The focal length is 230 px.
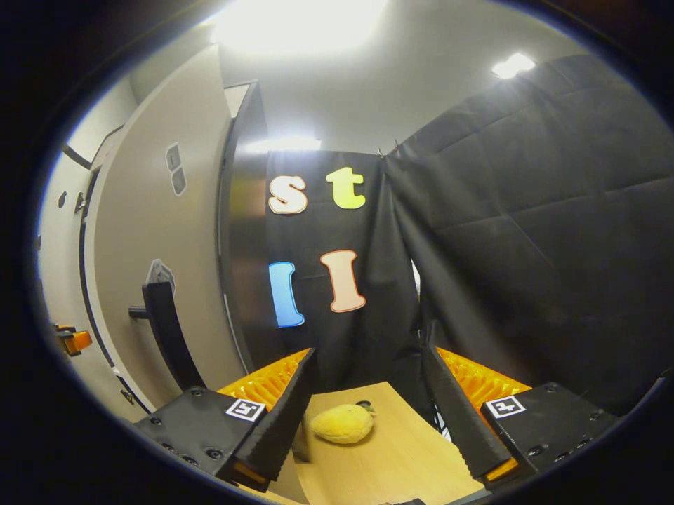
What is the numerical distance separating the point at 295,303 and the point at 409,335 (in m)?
0.544

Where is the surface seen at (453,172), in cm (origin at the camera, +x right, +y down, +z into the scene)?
(42.8, -35.0, 71.7)

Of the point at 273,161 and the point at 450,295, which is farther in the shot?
the point at 273,161

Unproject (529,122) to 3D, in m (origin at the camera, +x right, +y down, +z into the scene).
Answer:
(0.544, -0.458, 0.363)

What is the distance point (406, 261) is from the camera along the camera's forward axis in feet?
3.300

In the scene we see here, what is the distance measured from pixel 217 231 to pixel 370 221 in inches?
34.26

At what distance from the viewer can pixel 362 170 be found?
1.193m

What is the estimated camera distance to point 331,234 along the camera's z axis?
101.4 cm

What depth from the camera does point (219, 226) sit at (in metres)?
0.313

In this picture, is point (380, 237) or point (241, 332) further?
point (380, 237)

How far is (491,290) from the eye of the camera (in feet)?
1.912

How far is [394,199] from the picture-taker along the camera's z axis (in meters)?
1.107

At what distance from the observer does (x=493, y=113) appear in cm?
48.2

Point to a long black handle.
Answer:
[167,336]

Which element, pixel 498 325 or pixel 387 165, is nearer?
pixel 498 325

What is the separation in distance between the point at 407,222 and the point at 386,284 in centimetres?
34.2

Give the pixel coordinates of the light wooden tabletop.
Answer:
(383, 455)

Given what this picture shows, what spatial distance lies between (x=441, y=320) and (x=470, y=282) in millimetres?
237

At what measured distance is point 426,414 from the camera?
2.672 feet
